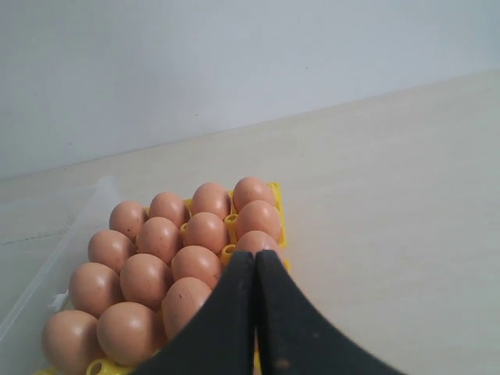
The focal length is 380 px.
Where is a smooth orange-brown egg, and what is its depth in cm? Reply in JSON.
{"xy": [207, 232], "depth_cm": 34.9}
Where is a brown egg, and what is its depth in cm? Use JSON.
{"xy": [94, 283], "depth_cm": 32.6}
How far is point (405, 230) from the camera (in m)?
0.388
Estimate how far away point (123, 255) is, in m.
0.369
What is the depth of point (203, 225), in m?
0.352
